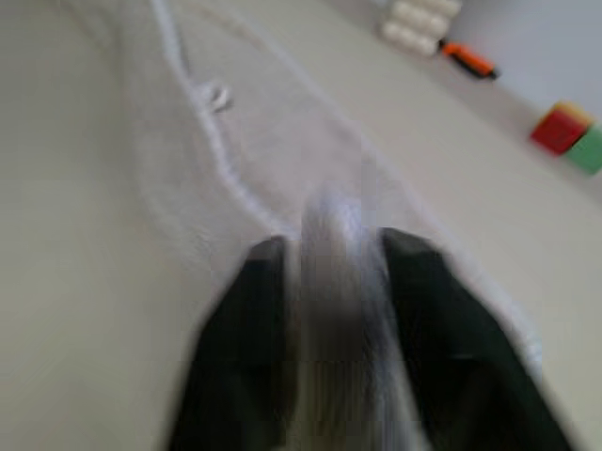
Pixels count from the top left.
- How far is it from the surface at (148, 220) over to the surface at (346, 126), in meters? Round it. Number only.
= 0.19
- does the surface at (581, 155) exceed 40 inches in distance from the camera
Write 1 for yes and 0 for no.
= 0
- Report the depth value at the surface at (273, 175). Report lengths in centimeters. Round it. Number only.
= 21
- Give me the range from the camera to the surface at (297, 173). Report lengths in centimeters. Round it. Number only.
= 22
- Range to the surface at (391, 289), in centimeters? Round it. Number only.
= 7
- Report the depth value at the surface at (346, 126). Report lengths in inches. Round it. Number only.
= 12
